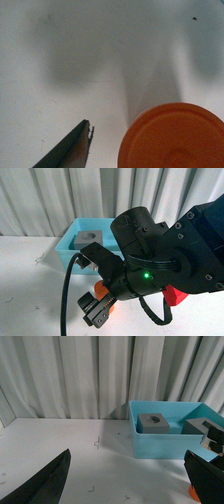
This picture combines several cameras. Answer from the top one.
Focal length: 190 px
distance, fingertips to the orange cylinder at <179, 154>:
3.3 centimeters
